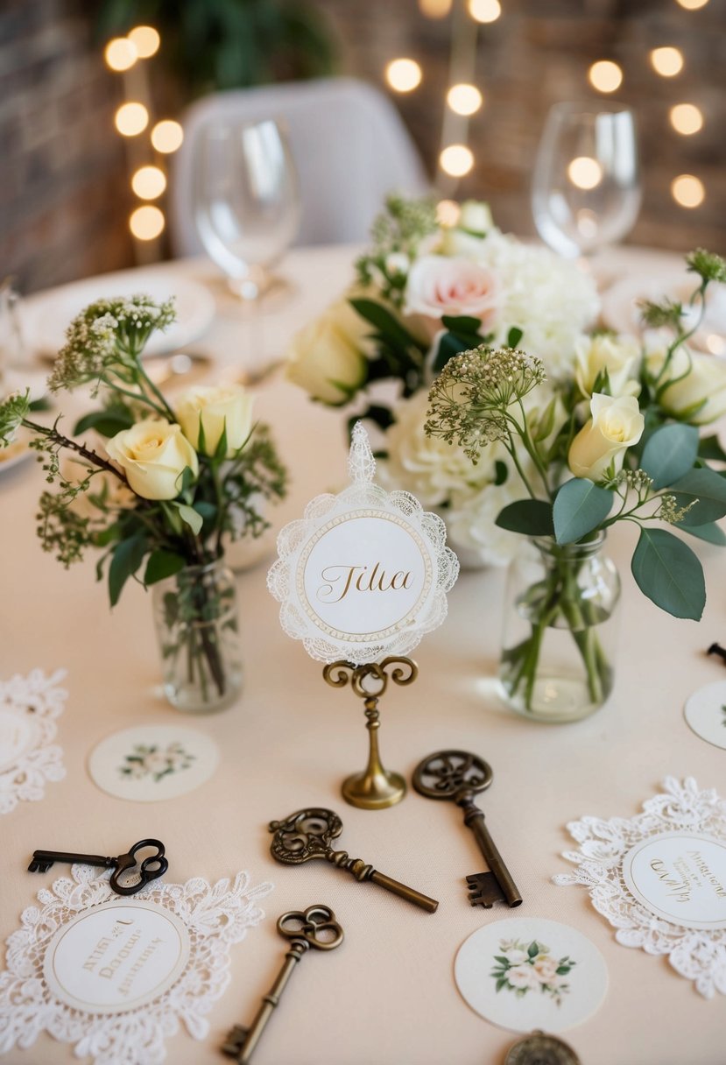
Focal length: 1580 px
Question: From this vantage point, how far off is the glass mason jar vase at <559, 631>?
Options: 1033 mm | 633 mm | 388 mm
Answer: 1033 mm

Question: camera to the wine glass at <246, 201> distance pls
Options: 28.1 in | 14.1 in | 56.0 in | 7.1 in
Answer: 56.0 in

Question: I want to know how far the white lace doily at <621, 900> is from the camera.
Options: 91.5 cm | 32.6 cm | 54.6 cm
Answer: 91.5 cm

